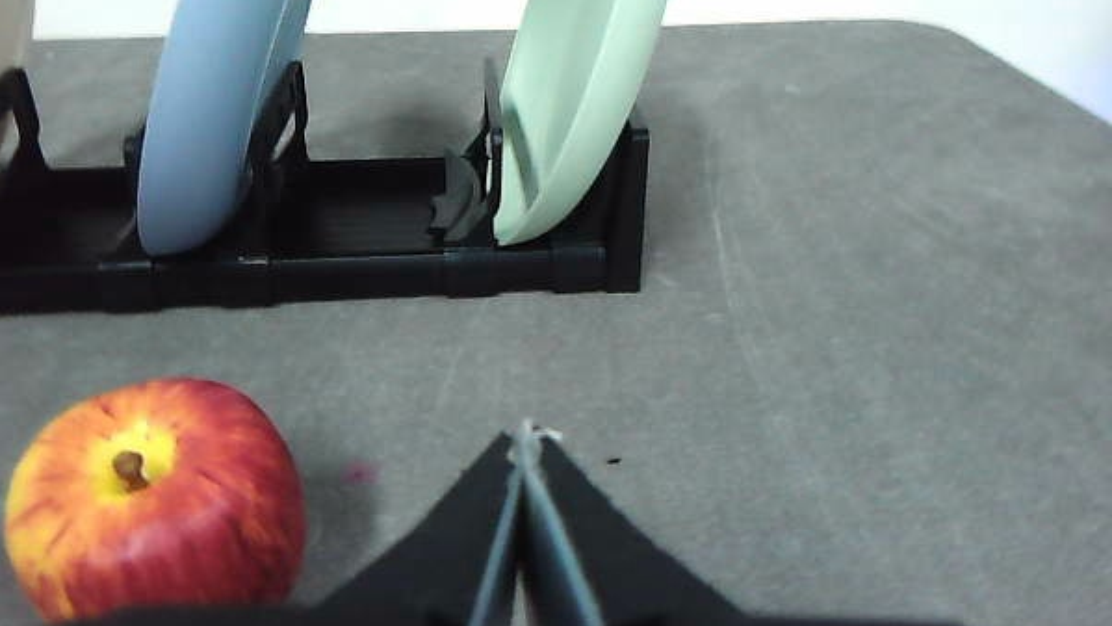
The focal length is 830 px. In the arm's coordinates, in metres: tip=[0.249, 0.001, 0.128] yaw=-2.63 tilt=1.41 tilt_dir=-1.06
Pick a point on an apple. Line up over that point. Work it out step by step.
Apple: pixel (156, 495)
Spot straight below the gripper: below the picture
Error right in the picture: about -0.091 m
Error up in the picture: about 0.049 m
Picture right, in the arm's axes = (cos(yaw), sin(yaw)) = (cos(-2.63), sin(-2.63)) = (-0.872, -0.490)
Picture up, in the arm's axes = (-sin(yaw), cos(yaw)) = (0.490, -0.872)
Move = error right * picture right + error up * picture up = -0.091 * (-0.872, -0.490) + 0.049 * (0.490, -0.872) = (0.103, 0.002) m
Goal = tip + move = (0.249, 0.001) + (0.103, 0.002) = (0.352, 0.003) m
Length of the move = sqrt(0.103^2 + 0.002^2) = 0.103 m
Already lined up (within 0.02 m)? 0.103 >= 0.02, so no
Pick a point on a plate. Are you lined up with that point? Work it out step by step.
Plate: pixel (234, 36)
Spot straight below the gripper: below the picture
Error right in the picture: about -0.104 m
Error up in the picture: about 0.195 m
Picture right, in the arm's axes = (cos(yaw), sin(yaw)) = (cos(-2.63), sin(-2.63)) = (-0.872, -0.490)
Picture up, in the arm's axes = (-sin(yaw), cos(yaw)) = (0.490, -0.872)
Move = error right * picture right + error up * picture up = -0.104 * (-0.872, -0.490) + 0.195 * (0.490, -0.872) = (0.186, -0.119) m
Goal = tip + move = (0.249, 0.001) + (0.186, -0.119) = (0.435, -0.118) m
Length of the move = sqrt(0.186^2 + (-0.119)^2) = 0.221 m
Lined up (within 0.02 m)? 0.221 >= 0.02, so no
